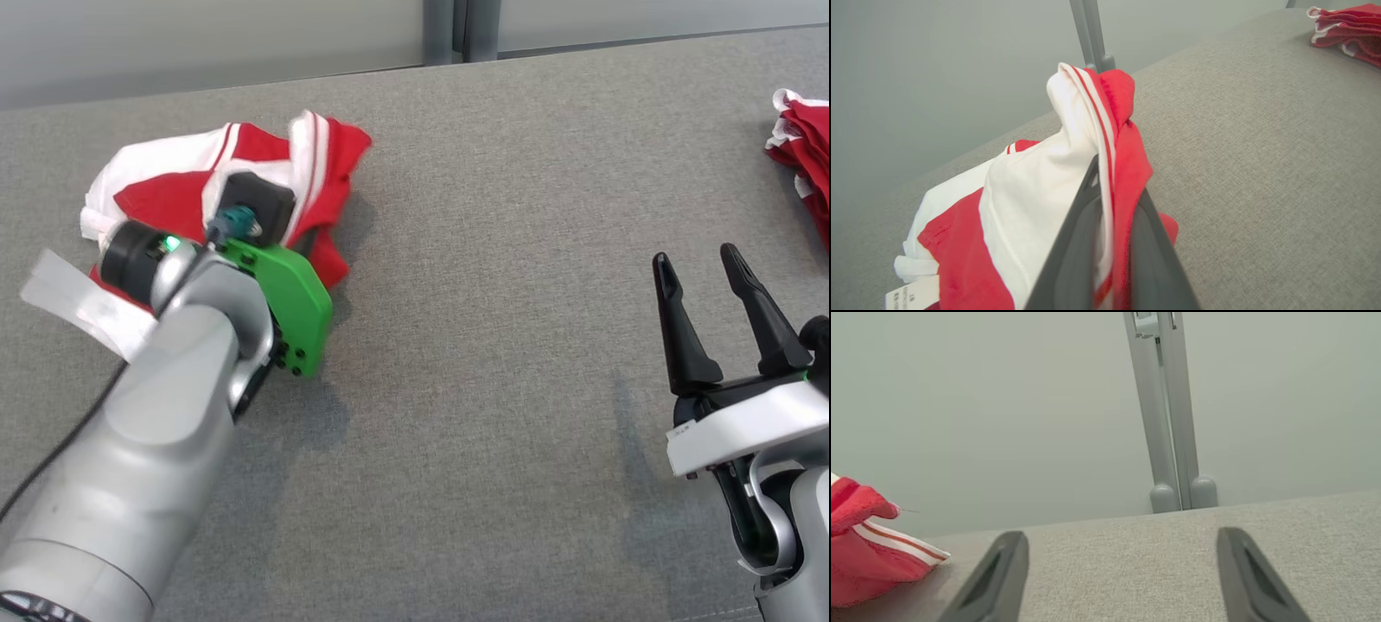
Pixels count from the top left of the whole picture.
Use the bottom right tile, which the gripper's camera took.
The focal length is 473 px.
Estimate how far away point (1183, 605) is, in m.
0.316
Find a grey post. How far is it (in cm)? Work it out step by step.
Position in the image: (1171, 354)
Edge pixels: (1126, 338), (1183, 329)
Span in pixels = √((1183 - 1126)² + (338 - 329)²) = 58 px
True span ≈ 7.9 cm
Depth = focal length × true span / span in pixels = 473 × 7.9 / 58 = 64.4 cm
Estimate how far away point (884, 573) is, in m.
0.327
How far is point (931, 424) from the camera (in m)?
0.751
